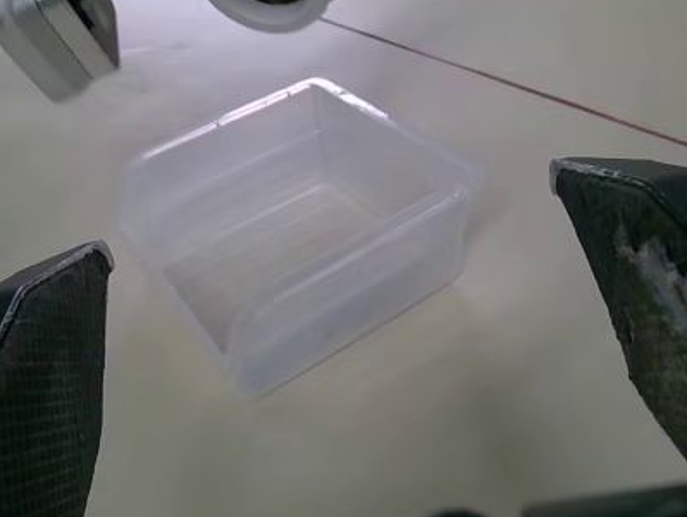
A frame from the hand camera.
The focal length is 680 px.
Tell me the distance between the camera and the box at (300, 223). 27.7 cm
Distance from camera: which is greater, the spot at (271, 169) or the spot at (631, 211)? the spot at (271, 169)
Which has the larger distance to the camera, the spot at (427, 273) or the spot at (229, 435)? the spot at (427, 273)
